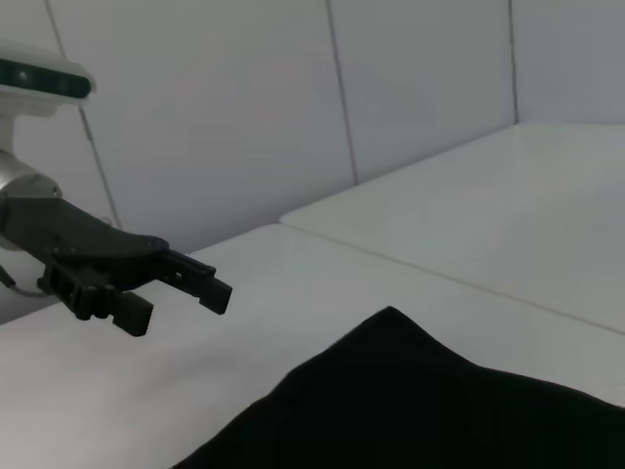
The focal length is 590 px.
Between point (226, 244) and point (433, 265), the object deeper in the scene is point (226, 244).
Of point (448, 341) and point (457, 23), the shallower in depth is point (448, 341).
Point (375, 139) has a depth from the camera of 1.007 m.
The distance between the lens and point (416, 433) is 0.395 m.
